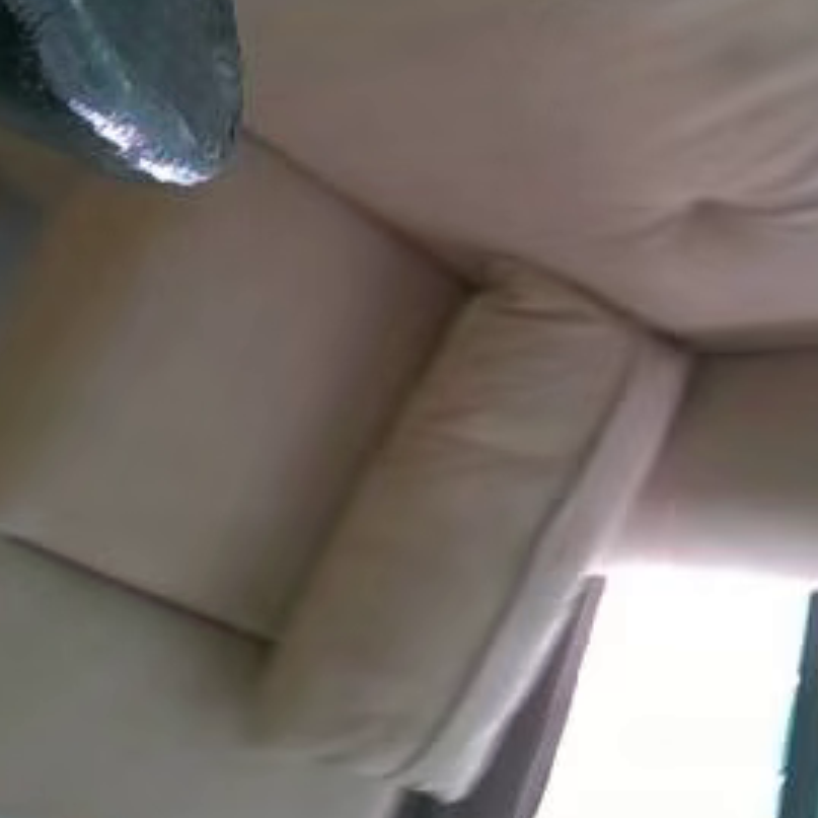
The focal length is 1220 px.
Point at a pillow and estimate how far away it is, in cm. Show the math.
Location: (518, 454)
Endpoints: (343, 764), (598, 307)
Apparent span = sqrt((598 - 343)^2 + (764 - 307)^2) = 523 px
Actual span: about 44.9 cm
Depth = focal length * actual span / apparent span = 1220 * 44.9 / 523 = 104.7 cm
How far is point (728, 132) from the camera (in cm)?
87.3
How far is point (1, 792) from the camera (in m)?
0.942
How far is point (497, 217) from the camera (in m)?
1.005
